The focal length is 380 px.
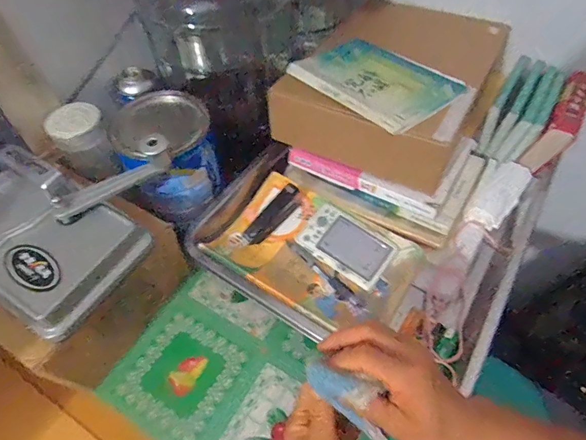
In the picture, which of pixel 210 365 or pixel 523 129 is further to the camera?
pixel 523 129

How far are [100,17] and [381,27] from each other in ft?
1.636

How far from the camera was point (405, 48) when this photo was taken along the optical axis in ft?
2.433

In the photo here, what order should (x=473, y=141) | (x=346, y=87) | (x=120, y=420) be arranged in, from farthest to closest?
1. (x=473, y=141)
2. (x=346, y=87)
3. (x=120, y=420)

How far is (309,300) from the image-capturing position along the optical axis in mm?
502

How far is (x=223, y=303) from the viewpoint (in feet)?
1.771

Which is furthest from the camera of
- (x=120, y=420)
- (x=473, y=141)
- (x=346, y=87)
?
(x=473, y=141)

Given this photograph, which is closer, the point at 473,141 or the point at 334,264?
the point at 334,264

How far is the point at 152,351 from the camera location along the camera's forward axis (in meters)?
0.503

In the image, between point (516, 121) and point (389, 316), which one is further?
point (516, 121)

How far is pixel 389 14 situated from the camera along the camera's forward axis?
72.0cm

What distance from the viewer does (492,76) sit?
65.8 cm

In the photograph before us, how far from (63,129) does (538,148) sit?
656 millimetres

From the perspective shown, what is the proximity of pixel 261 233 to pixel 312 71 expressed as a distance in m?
0.241

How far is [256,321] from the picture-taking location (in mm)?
523

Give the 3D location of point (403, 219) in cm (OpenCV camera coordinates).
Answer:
(15.6, -0.1, 54.4)

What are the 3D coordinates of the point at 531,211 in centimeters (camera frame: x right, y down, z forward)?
(35.0, -1.3, 56.3)

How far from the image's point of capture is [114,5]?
1.648 feet

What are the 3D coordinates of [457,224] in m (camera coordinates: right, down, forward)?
(0.234, 0.006, 0.547)

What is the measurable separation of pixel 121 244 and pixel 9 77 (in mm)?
232

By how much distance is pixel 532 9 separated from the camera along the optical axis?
0.628 meters

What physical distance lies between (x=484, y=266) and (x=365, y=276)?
17.2 centimetres

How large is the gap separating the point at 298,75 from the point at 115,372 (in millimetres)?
470
